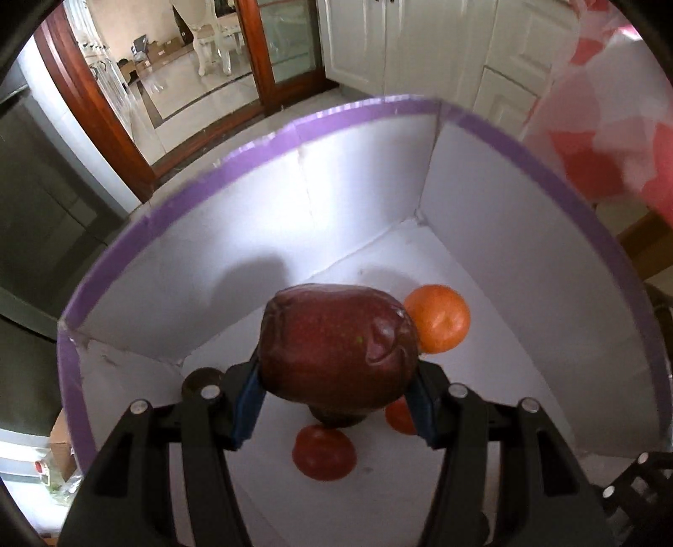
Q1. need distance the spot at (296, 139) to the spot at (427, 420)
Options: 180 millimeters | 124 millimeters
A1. 124 millimeters

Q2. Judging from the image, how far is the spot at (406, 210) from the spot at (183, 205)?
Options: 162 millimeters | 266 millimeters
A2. 162 millimeters

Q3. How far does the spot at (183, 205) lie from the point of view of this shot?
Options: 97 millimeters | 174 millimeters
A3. 97 millimeters

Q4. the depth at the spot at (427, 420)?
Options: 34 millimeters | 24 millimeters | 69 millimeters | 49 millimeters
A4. 69 millimeters

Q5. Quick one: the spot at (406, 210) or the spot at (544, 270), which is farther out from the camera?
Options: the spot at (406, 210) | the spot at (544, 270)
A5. the spot at (406, 210)

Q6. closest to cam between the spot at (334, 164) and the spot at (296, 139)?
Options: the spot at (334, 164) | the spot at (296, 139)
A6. the spot at (296, 139)

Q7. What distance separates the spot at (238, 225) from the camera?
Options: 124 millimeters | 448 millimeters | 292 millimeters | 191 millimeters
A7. 124 millimeters

